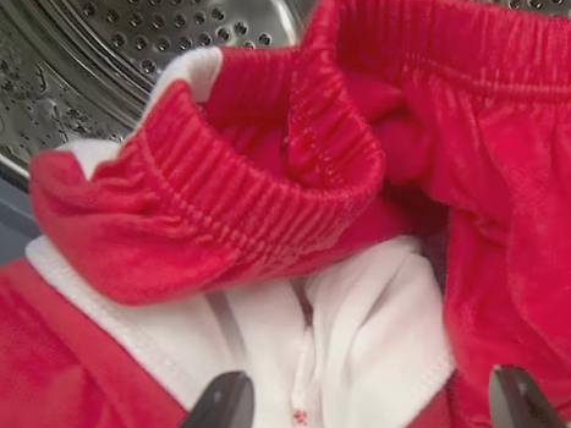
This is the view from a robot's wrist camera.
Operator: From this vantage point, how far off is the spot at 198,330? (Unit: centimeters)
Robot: 13.6
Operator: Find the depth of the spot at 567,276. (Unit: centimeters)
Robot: 10.7
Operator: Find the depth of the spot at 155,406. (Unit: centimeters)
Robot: 12.7
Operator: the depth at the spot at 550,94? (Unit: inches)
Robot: 4.6
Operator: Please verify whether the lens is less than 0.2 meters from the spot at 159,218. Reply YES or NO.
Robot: YES.
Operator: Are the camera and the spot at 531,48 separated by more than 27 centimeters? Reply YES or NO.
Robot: NO.
